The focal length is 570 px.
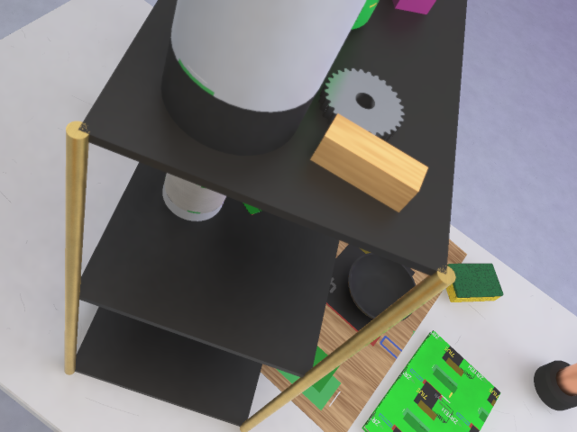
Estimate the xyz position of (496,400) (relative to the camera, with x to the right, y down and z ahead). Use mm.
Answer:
(304, 269, 838)

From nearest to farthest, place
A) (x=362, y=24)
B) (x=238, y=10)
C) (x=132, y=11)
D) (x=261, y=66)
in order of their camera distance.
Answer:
1. (x=238, y=10)
2. (x=261, y=66)
3. (x=362, y=24)
4. (x=132, y=11)

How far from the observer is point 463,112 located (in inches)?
94.42

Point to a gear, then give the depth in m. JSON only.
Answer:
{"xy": [367, 94], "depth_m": 0.378}

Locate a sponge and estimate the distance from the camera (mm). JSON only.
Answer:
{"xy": [474, 283], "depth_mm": 915}

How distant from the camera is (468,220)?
2.089 meters

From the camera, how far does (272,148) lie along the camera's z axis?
33.8 centimetres

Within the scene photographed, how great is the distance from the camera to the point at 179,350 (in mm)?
727

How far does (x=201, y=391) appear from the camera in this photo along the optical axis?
709 millimetres

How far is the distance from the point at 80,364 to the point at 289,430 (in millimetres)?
272

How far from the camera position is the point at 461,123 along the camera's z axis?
2354mm

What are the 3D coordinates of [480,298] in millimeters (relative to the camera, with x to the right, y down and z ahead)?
(306, 131, 915)

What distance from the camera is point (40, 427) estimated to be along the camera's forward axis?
1.317 m

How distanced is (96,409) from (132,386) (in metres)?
0.047

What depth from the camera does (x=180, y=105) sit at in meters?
0.316

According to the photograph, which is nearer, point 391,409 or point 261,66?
point 261,66

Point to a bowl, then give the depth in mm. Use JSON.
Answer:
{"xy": [378, 283], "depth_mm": 880}

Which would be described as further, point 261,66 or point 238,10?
point 261,66

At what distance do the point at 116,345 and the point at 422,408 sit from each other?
0.421 meters

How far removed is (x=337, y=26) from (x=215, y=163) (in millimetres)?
105

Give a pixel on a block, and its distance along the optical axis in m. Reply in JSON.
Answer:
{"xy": [370, 163], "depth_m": 0.329}
